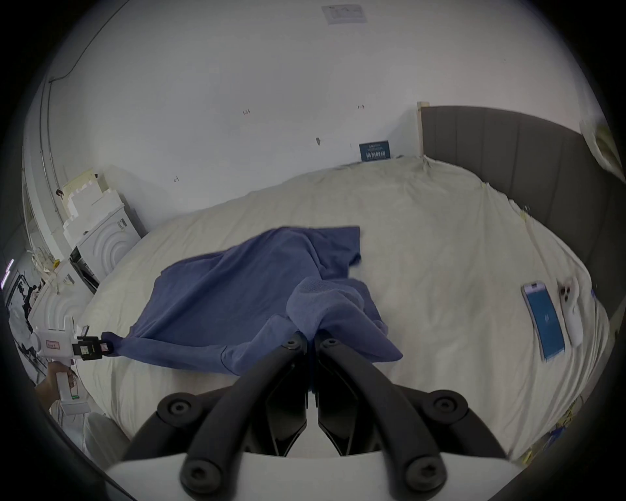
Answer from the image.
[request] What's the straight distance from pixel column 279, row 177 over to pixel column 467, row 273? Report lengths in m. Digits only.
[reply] 1.030
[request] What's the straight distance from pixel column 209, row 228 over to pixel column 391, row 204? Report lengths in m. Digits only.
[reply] 0.704
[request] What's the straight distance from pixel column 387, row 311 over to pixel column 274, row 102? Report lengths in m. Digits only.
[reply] 1.069
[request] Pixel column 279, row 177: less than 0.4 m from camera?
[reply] no
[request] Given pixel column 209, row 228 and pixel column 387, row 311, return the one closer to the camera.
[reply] pixel column 387, row 311
